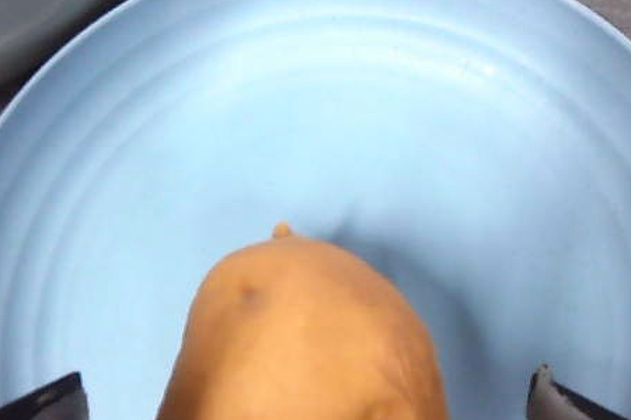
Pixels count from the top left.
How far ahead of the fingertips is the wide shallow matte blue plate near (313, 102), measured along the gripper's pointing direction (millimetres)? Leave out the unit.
73
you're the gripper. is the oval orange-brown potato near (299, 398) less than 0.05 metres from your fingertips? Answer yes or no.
Yes
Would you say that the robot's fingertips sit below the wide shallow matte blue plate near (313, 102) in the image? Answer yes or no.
Yes
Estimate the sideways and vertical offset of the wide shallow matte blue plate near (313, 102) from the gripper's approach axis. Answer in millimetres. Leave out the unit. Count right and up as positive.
1, 51
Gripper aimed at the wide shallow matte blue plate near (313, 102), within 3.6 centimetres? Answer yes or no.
No
